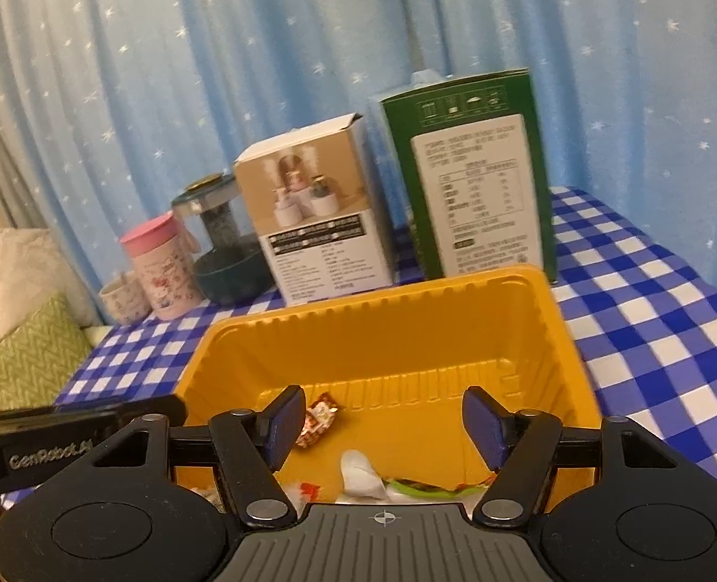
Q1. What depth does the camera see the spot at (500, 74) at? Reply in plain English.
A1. 10.7 inches or so.

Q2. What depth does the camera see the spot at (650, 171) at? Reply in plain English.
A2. 20.9 inches or so.

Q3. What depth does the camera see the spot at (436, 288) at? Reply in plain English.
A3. 11.0 inches or so.

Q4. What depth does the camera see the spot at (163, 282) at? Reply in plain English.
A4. 20.9 inches or so.

